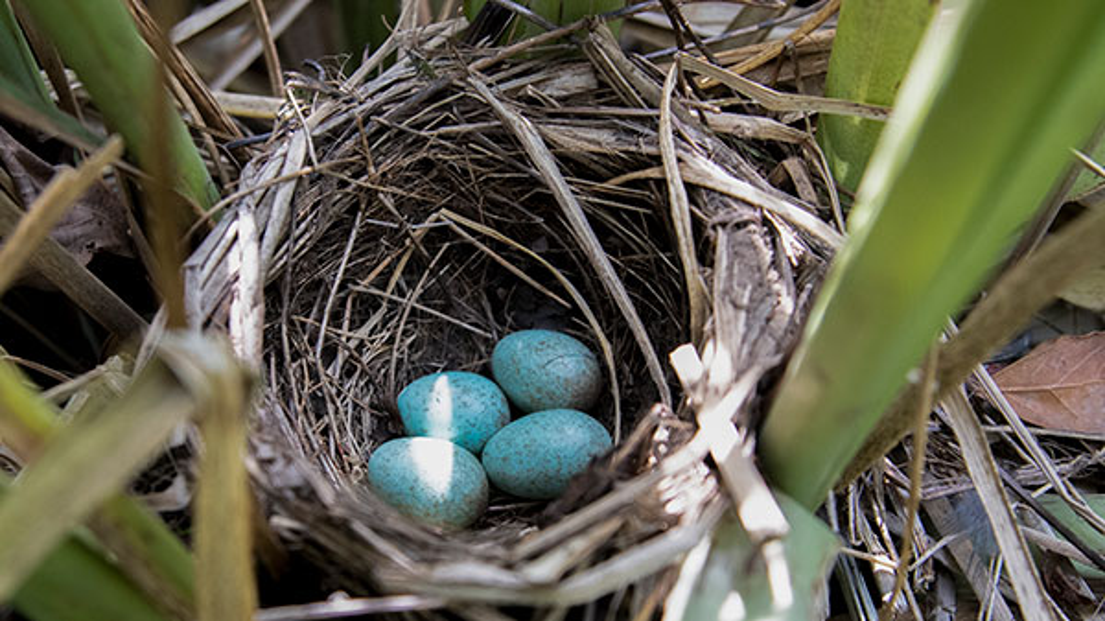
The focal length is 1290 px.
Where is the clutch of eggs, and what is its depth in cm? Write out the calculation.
Location: (490, 432)
Endpoints: (380, 494), (599, 373)
Span in the image = sqrt((599 - 380)^2 + (494 - 373)^2) = 250 px
Physical span: about 5.7 cm
Depth = focal length * physical span / span in the image = 1290 * 5.7 / 250 = 29.4 cm
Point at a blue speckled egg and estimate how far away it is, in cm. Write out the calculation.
Location: (544, 452)
Endpoints: (488, 472), (604, 428)
Span in the image = sqrt((604 - 488)^2 + (472 - 428)^2) = 124 px
Physical span: about 2.8 cm
Depth = focal length * physical span / span in the image = 1290 * 2.8 / 124 = 29.1 cm
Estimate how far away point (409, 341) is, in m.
0.325
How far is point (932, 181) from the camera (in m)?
0.183
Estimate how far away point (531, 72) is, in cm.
30.3
